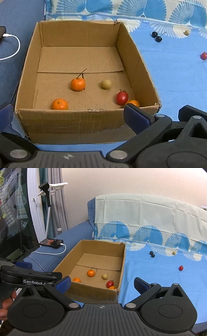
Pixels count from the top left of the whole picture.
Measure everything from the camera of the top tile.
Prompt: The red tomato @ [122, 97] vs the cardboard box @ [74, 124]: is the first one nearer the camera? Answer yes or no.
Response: no

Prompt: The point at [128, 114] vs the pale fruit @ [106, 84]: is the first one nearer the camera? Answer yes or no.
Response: yes

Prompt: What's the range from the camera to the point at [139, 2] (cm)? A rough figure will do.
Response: 76 centimetres

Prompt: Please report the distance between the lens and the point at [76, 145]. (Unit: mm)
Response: 384 millimetres

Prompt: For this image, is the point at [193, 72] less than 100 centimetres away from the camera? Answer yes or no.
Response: yes

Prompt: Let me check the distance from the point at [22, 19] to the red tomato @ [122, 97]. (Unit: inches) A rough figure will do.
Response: 16 inches

